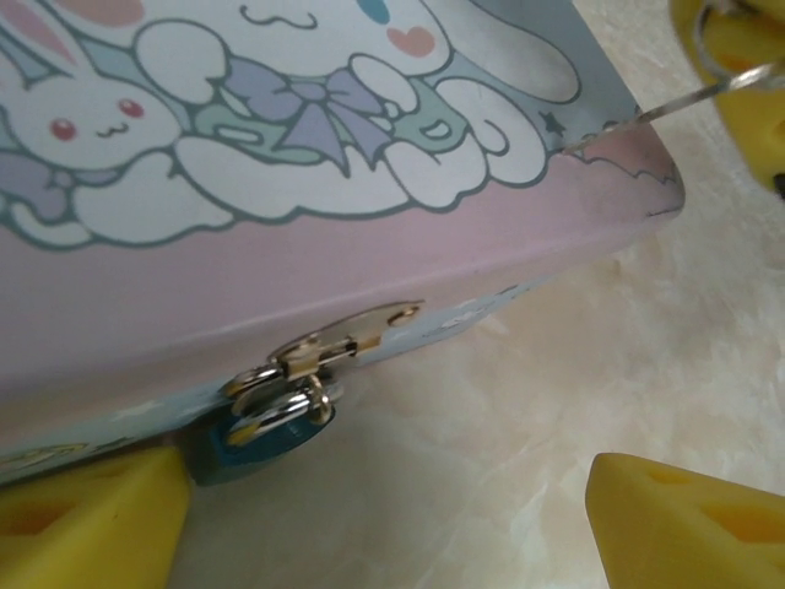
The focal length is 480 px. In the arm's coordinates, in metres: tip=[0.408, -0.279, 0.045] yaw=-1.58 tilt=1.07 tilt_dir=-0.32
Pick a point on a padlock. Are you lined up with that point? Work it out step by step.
Padlock: at (263, 432)
Going straight down, the gripper lands at: (332, 493)
Gap right in the picture ≈ -0.025 m
Gap up in the picture ≈ 0.005 m
Picture right, in the arm's axes = (cos(yaw), sin(yaw)) = (cos(-1.58), sin(-1.58)) = (-0.009, -1.000)
Picture up, in the arm's axes = (-sin(yaw), cos(yaw)) = (1.000, -0.009)
Move = gap right × picture right + gap up × picture up = -0.025 × (-0.009, -1.000) + 0.005 × (1.000, -0.009) = (0.005, 0.025) m
Target = tip + move = (0.408, -0.279) + (0.005, 0.025) = (0.413, -0.254) m
Length of the move = √(0.005² + 0.025²) = 0.025 m
Lined up (within 0.02 m)? 0.025 ≥ 0.02, so no
